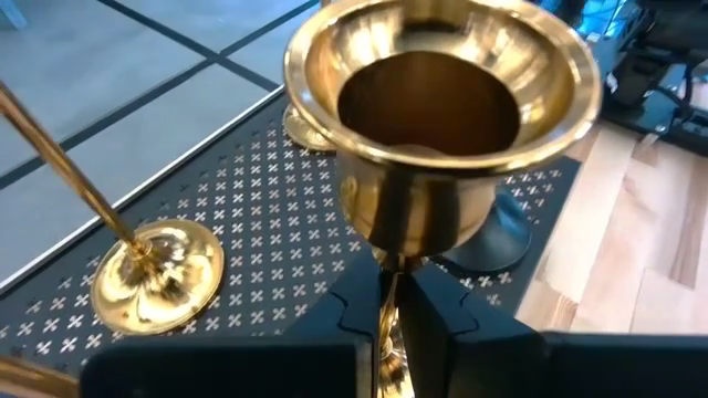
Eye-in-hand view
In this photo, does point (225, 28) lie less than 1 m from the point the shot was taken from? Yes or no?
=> no
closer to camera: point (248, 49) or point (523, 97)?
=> point (523, 97)
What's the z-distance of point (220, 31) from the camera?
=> about 2.24 m
